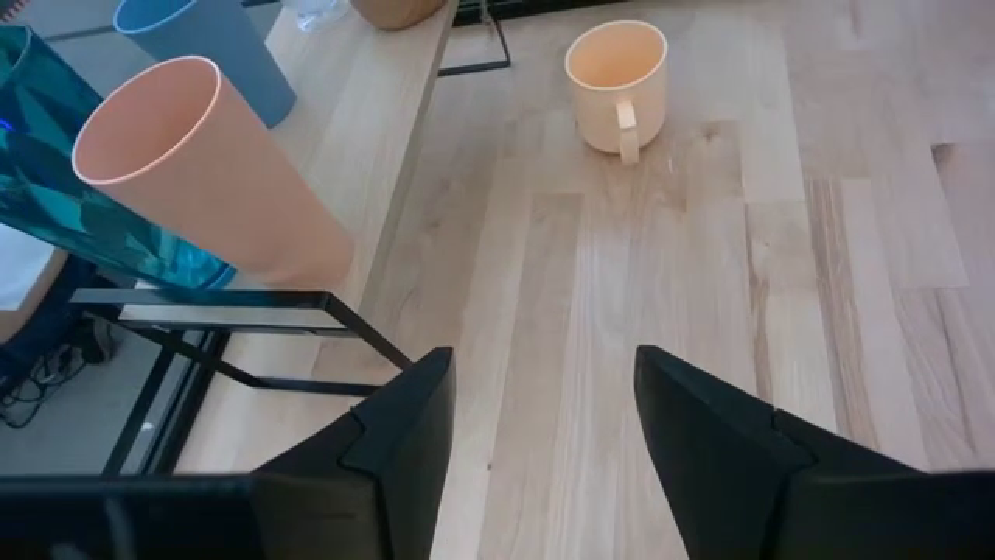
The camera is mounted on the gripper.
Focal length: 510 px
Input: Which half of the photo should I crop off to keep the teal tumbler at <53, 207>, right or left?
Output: right
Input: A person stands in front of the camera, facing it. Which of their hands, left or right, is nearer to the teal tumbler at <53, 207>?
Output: right
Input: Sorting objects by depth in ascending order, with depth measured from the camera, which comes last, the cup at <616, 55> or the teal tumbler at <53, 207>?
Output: the cup
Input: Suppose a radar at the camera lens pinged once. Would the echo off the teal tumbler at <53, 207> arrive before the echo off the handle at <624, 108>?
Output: yes
